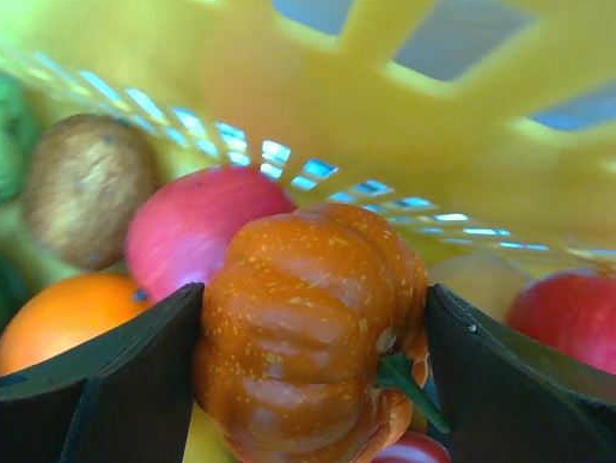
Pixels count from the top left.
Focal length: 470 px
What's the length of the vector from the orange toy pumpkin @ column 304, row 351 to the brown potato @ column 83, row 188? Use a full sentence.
The segment joining the orange toy pumpkin @ column 304, row 351 and the brown potato @ column 83, row 188 has a length of 133 mm.
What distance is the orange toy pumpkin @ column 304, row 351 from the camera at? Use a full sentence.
The camera is separated from the orange toy pumpkin @ column 304, row 351 by 103 mm.
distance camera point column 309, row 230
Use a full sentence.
In this image, the depth of point column 309, row 230 is roughly 116 mm.
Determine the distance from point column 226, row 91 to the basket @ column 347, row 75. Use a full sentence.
The estimated distance from the basket @ column 347, row 75 to point column 226, row 91 is 40 mm.
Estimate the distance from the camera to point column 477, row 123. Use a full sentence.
The estimated depth of point column 477, row 123 from the camera is 67 mm.
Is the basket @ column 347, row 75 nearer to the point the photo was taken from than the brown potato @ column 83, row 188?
yep
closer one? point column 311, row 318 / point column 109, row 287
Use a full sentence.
In the comparison between point column 311, row 318 and point column 109, row 287, the closer to the camera is point column 311, row 318.
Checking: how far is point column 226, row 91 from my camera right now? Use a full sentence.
From where the picture was taken, point column 226, row 91 is about 100 mm away.
